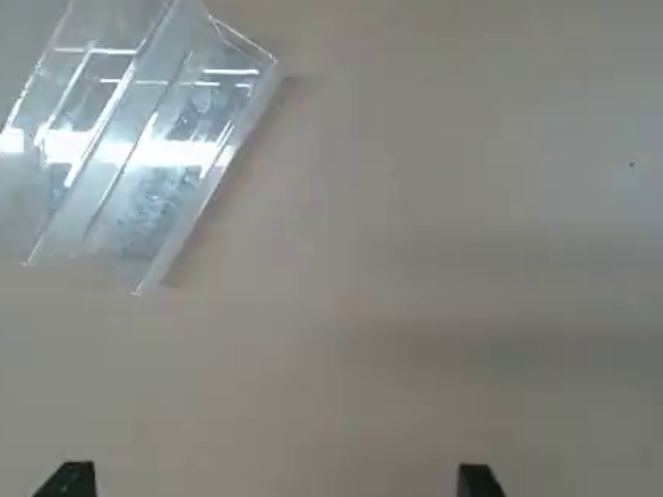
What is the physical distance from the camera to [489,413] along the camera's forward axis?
60.9 cm

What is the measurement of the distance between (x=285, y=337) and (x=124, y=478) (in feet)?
0.726

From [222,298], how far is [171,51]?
23.3cm

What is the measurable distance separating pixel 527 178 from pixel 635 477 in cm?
32.3

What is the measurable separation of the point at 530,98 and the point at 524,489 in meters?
0.386

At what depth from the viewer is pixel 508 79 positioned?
0.583 m

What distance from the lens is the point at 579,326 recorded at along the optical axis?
60.4 cm

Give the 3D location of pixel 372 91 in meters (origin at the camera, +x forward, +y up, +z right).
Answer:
(0.581, 0.147, 0.038)

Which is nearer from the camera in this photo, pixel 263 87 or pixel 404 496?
pixel 263 87

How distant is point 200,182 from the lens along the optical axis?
578mm

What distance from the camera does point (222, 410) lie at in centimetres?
60.3

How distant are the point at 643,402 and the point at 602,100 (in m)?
0.299

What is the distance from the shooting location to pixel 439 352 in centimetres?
60.3

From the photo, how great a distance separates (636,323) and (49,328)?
0.577 metres

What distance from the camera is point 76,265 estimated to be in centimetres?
59.0

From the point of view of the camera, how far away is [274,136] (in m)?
0.583

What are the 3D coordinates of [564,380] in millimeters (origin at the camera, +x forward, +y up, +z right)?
(608, -131, 230)

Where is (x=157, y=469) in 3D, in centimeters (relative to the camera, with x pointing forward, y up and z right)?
(60.7, -22.4, -17.6)

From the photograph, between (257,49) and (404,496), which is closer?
(257,49)

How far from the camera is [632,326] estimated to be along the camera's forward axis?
60.5 centimetres
